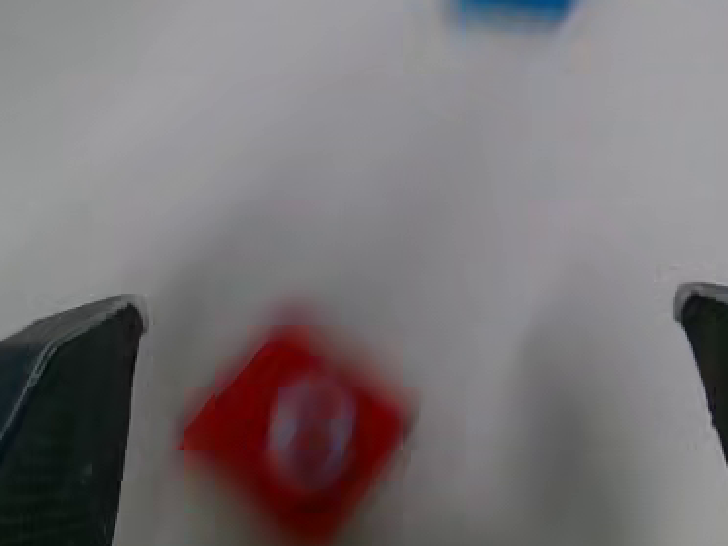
Question: Which one's further back, the surface at (112,480) or the surface at (586,501)?
Answer: the surface at (586,501)

Question: Next: the surface at (288,368) or the surface at (100,462), which is closer to the camera?
Answer: the surface at (100,462)

Question: Distance between the surface at (586,501) and the surface at (100,462) please
Answer: 8.1 centimetres

Question: Give the depth of the surface at (406,423) relative to the camera.
Answer: 13.2 centimetres

Question: Range to the surface at (476,449)?
Answer: 13.1 centimetres

Question: Report the depth value at the surface at (568,496).
Answer: 12.7 centimetres

Question: The surface at (406,423) and the surface at (288,368): distance?
Answer: 2.2 centimetres

Question: how far away is the surface at (476,449) from the surface at (112,480)
Answer: 6.6 centimetres

